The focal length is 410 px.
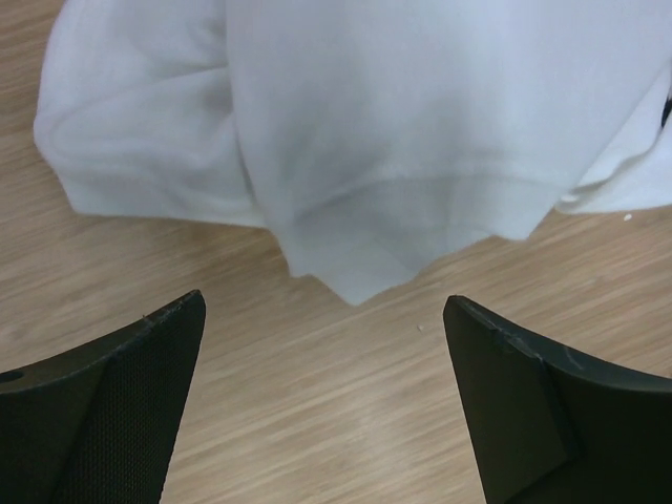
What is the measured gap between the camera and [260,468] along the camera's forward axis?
8.05 inches

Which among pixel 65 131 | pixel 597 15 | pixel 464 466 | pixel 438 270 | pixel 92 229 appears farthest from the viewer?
pixel 464 466

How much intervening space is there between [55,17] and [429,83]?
11.9 centimetres

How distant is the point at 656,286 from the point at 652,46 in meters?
0.145

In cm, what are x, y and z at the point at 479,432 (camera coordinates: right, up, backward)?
(4.1, -5.2, -11.9)

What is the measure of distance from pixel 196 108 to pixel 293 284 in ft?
0.253

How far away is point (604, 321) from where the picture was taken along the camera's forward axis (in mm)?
215

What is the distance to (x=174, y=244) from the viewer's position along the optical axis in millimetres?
159

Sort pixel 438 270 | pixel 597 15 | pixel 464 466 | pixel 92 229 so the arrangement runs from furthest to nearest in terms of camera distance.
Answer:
pixel 464 466 > pixel 438 270 > pixel 92 229 > pixel 597 15

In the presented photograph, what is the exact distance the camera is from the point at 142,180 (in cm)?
14.3

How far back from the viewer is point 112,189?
14.5 cm

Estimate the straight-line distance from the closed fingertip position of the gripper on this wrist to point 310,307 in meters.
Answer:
0.032

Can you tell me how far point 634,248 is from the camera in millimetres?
202

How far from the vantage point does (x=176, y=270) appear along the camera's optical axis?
0.535 ft

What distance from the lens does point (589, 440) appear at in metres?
0.069

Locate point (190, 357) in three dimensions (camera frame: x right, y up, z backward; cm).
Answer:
(-4.9, -3.5, -13.8)

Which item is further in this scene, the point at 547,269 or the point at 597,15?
the point at 547,269

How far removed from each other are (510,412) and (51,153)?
156 millimetres

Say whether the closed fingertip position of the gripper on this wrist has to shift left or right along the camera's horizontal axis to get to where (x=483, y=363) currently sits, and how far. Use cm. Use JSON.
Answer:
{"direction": "right", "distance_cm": 4.5}

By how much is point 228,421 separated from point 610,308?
0.201 metres

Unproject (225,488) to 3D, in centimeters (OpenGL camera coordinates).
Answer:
(-5.6, -11.7, -20.5)

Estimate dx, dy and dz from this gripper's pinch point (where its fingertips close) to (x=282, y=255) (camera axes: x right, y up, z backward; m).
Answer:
(-0.019, 0.018, -0.020)

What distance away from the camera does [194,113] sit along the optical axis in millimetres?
137

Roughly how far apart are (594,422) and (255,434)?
0.536 ft

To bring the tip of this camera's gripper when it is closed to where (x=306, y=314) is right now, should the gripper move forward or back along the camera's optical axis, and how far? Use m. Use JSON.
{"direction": "forward", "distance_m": 0.031}

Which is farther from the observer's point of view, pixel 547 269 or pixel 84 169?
pixel 547 269

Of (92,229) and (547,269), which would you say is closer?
(92,229)
